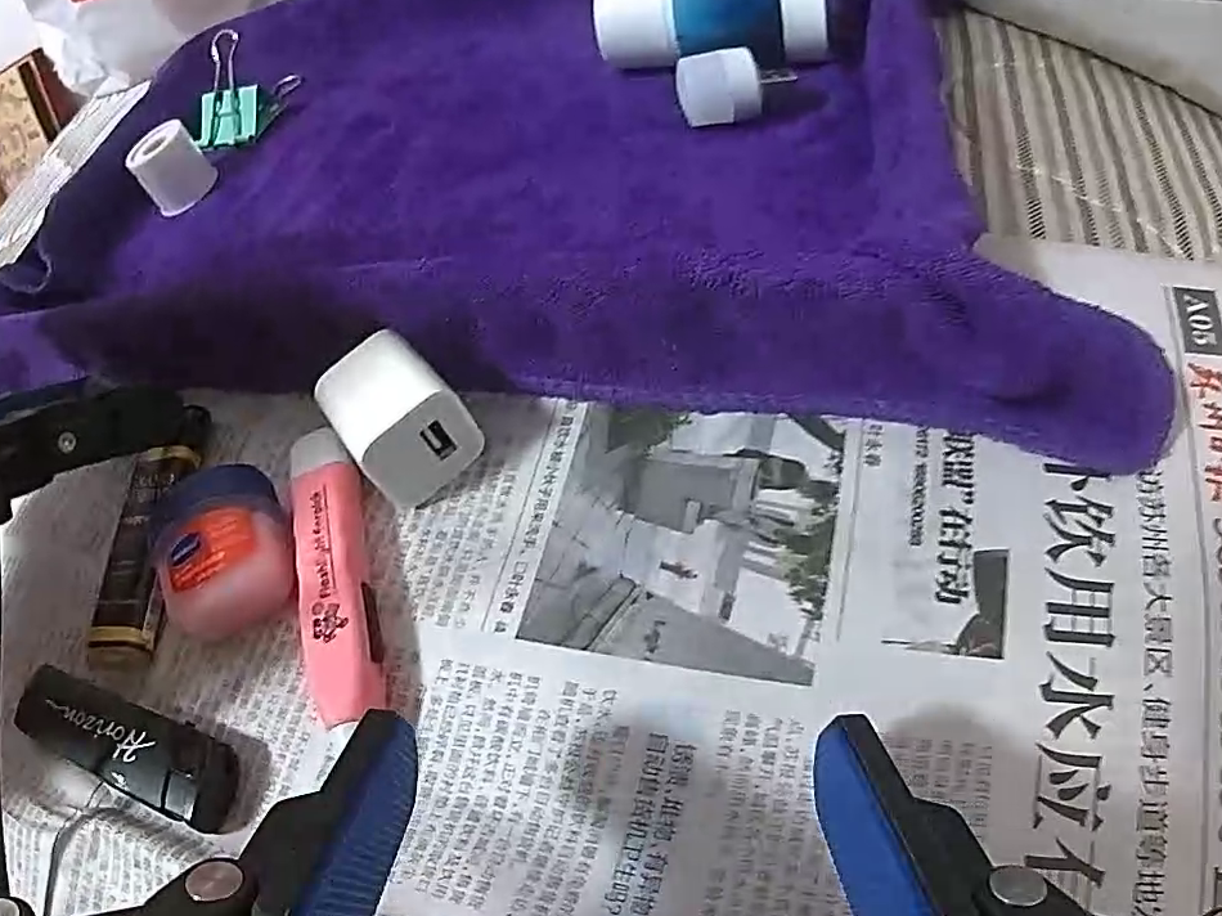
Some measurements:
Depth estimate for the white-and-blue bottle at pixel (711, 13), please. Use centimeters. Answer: It's about 21.0 cm away.
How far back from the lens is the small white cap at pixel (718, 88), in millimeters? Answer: Roughly 203 mm from the viewpoint.
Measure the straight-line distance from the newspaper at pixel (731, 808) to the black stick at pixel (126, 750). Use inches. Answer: Somewhere around 5.3 in.
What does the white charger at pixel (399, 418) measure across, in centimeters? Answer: It measures about 2.6 cm.
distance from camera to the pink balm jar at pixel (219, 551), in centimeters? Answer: 16.3 cm.
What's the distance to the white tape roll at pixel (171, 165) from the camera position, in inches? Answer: Close to 10.1 in.
